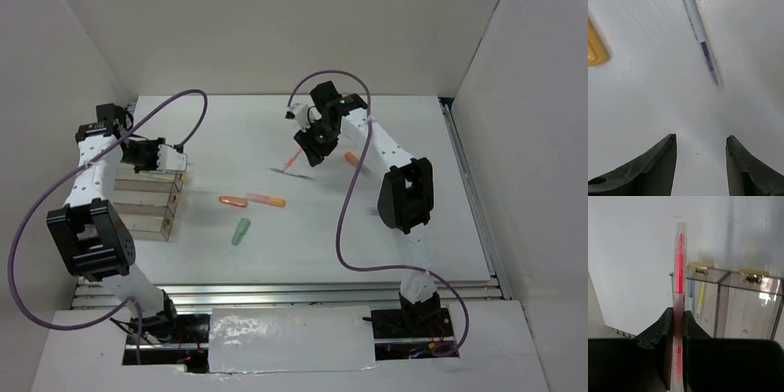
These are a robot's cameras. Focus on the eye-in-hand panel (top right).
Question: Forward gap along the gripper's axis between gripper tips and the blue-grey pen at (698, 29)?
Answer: approx. 116 mm

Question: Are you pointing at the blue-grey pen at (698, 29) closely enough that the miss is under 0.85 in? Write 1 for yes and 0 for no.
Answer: 1

